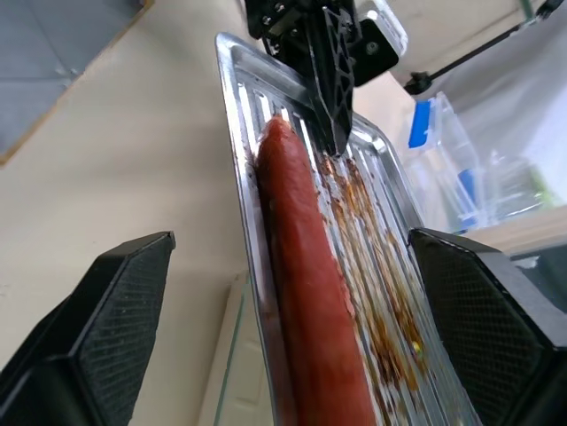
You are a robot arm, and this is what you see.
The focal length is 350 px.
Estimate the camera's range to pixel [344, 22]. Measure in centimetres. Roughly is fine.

20 cm

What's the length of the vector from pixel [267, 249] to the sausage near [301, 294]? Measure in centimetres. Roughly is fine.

2 cm

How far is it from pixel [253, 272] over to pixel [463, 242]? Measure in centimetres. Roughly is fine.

5 cm

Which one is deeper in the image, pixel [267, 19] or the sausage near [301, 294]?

pixel [267, 19]

